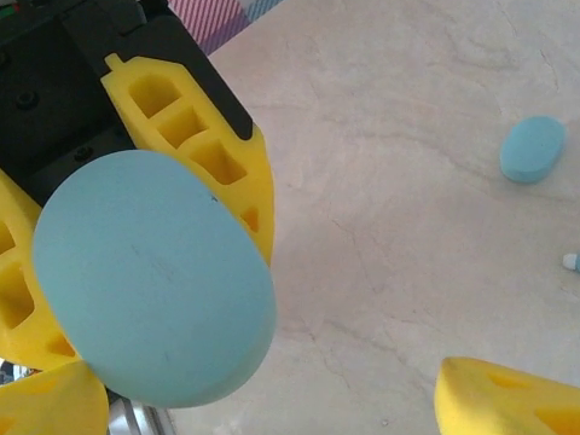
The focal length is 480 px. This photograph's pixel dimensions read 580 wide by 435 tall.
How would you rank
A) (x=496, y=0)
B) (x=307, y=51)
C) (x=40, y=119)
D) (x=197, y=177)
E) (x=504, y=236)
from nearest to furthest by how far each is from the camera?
(x=197, y=177), (x=40, y=119), (x=504, y=236), (x=496, y=0), (x=307, y=51)

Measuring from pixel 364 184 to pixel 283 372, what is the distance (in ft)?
0.639

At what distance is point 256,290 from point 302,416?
336 millimetres

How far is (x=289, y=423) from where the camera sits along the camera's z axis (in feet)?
1.287

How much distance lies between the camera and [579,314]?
0.359m

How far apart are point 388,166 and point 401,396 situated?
0.706 ft

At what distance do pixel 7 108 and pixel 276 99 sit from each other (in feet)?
1.532

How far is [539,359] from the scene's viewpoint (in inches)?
13.96

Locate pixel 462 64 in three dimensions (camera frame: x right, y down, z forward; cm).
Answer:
(18.0, -16.0, 50.1)

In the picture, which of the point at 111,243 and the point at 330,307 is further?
the point at 330,307

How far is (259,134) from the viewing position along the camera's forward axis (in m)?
0.119

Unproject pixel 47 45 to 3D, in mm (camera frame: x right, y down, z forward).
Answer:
(-65, -46, 121)

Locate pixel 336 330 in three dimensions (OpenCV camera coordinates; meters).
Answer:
(0.040, 0.097, 0.415)

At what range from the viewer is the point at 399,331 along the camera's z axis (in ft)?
1.302

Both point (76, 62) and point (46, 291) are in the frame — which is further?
point (76, 62)

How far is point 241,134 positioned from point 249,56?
0.550 metres

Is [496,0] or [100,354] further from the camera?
[496,0]

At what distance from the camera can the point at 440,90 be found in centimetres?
49.6

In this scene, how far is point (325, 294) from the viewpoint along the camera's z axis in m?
0.435

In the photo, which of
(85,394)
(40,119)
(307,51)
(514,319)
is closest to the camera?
(85,394)

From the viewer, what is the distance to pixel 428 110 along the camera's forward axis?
1.605ft

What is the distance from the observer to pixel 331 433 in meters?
0.378
